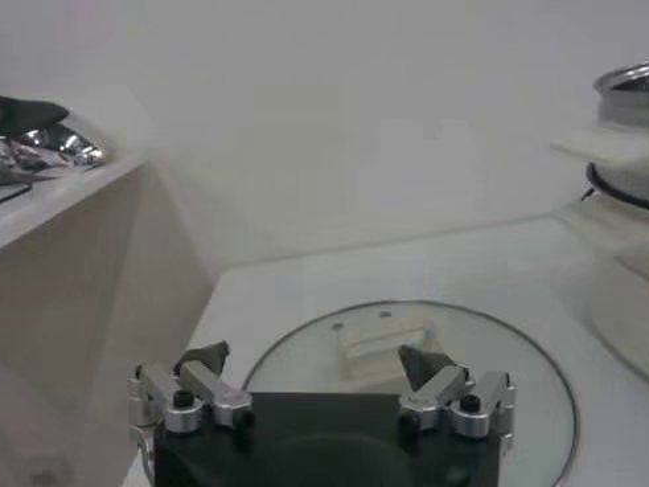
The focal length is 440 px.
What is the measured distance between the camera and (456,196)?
65.0 centimetres

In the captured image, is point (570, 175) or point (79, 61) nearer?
point (79, 61)

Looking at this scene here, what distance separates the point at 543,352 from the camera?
40.6 centimetres

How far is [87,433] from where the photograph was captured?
84.6 centimetres

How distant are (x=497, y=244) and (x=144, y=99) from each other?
20.91 inches

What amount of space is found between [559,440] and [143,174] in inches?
23.66

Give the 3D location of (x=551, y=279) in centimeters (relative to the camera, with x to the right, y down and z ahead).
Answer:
(25.8, 4.1, 50.8)

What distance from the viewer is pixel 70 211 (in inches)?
26.13

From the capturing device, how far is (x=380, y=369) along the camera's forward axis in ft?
1.206

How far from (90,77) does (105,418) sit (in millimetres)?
637

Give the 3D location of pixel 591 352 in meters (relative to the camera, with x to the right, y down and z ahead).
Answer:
(0.235, 0.096, 0.395)

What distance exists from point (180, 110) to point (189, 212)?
0.152m

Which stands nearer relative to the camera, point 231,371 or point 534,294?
point 231,371

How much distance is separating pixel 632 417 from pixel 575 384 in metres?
0.043

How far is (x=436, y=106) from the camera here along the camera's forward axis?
1.978 feet

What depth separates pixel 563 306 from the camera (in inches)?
18.12

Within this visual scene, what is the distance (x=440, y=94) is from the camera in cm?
59.7

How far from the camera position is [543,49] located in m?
0.574

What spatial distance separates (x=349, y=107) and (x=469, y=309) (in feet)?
1.020

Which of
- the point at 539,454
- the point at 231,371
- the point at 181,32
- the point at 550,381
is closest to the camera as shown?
the point at 539,454

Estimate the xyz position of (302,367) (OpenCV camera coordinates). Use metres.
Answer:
(-0.023, 0.123, 0.434)

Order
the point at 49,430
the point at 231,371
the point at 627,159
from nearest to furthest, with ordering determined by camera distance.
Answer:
the point at 627,159, the point at 231,371, the point at 49,430
